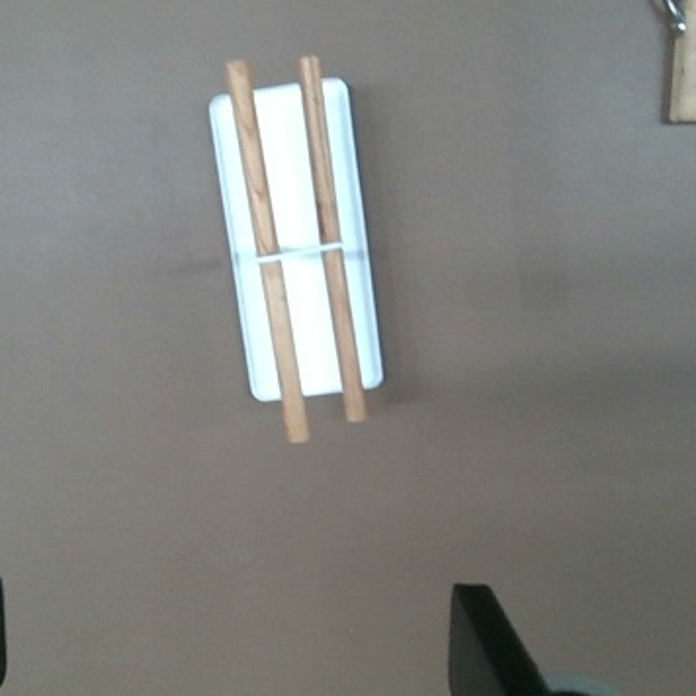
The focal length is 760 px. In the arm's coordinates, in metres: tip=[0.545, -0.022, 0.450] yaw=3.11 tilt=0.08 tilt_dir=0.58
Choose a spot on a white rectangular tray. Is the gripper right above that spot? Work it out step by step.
White rectangular tray: pixel (280, 112)
Where the gripper would land: (291, 371)
Offset right in the image ≈ -0.010 m
Offset up in the image ≈ 0.175 m
Image right, in the arm's axes = (cos(yaw), sin(yaw)) = (cos(3.11), sin(3.11)) = (-1.000, 0.032)
Image up, in the arm's axes = (-sin(yaw), cos(yaw)) = (-0.032, -1.000)
Move = offset right × image right + offset up × image up = -0.010 × (-1.000, 0.032) + 0.175 × (-0.032, -1.000) = (0.004, -0.175) m
Goal = tip + move = (0.545, -0.022) + (0.004, -0.175) = (0.549, -0.197) m
Distance to move = √(0.004² + (-0.175)²) = 0.175 m
Lined up (within 0.02 m)? 0.175 ≥ 0.02, so no
